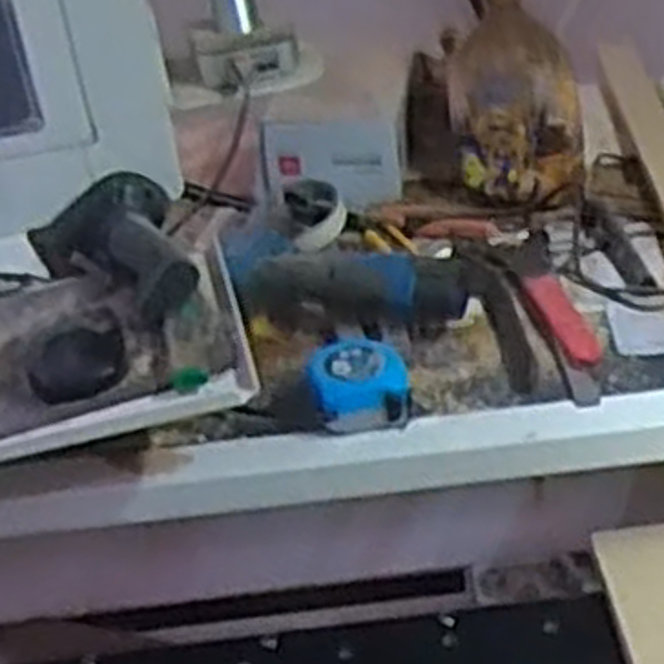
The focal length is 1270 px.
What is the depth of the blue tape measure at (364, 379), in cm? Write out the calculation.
Edge pixels: (307, 383), (411, 383)
Real size ~ 7.3 cm
Size in pixels = 411 - 307 = 104 px
Depth = focal length * real size / size in pixels = 1270 * 7.3 / 104 = 89.1 cm
